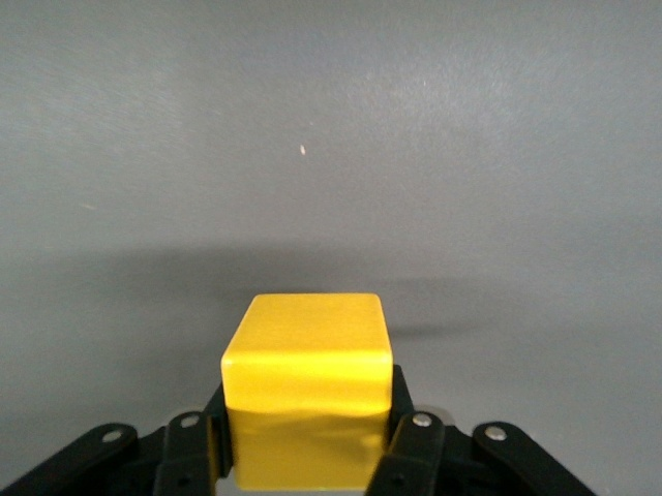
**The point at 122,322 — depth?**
about 239 millimetres

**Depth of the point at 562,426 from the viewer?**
about 258 millimetres

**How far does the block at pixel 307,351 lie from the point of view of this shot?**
about 114 millimetres

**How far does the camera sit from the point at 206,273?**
about 234 millimetres

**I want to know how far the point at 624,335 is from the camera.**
about 247 millimetres

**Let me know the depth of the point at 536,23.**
about 211 millimetres

